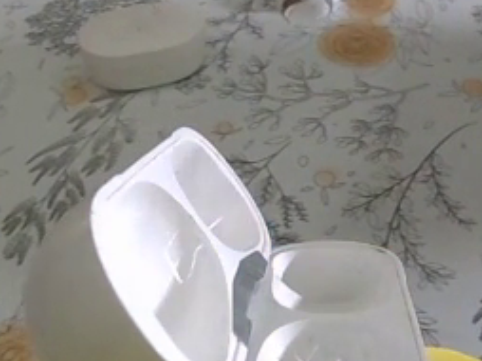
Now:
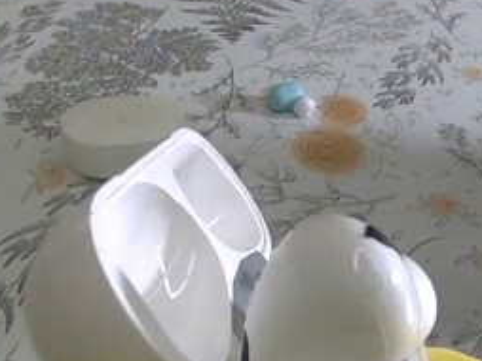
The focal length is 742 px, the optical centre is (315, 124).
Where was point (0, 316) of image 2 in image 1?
[33, 231]
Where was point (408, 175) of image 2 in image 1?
[441, 62]
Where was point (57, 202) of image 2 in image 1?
[82, 117]
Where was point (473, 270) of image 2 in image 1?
out of view
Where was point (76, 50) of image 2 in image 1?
out of view
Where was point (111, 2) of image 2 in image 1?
out of view
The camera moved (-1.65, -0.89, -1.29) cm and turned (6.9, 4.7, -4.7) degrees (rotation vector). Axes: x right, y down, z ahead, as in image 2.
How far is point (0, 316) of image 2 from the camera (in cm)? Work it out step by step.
Match in image 1: (33, 231)
Lens distortion: small
Corrected for the turn = (33, 231) rotated by (-6.9, -4.7, 4.7) degrees = (-59, 302)
Parallax in x = -59 - 0 = -59 px
Pixels from centre = -59 - 315 = -374 px
Depth = (focal length * move right - pixels from centre * move ahead) / parallax = (742 * (-1.65) - (-374) * (-1.29)) / (-59) = (-1224.3 - 482.46) / (-59) = -1706.76 / (-59) = 28.9 cm
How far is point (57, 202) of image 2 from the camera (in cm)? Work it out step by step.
Match in image 1: (82, 117)
Lens distortion: small
Corrected for the turn = (82, 117) rotated by (-6.9, -4.7, 4.7) degrees = (10, 185)
Parallax in x = 10 - 57 = -47 px
Pixels from centre = 10 - 315 = -305 px
Depth = (focal length * move right - pixels from centre * move ahead) / parallax = (742 * (-1.65) - (-305) * (-1.29)) / (-47) = (-1224.3 - 393.45) / (-47) = -1617.75 / (-47) = 34.4 cm
